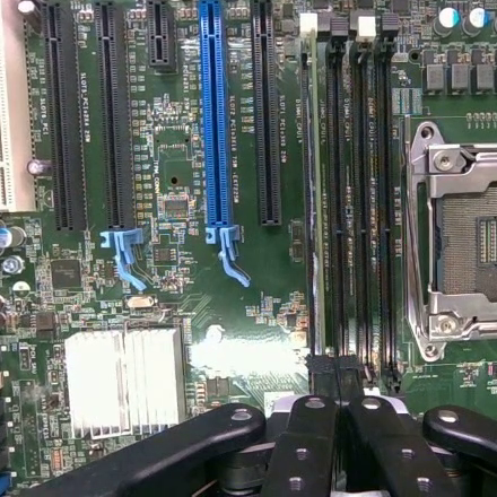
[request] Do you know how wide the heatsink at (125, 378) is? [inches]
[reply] 1.8 in
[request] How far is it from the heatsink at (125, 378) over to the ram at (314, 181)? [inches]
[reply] 4.4 in
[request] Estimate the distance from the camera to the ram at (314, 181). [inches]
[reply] 7.4 in
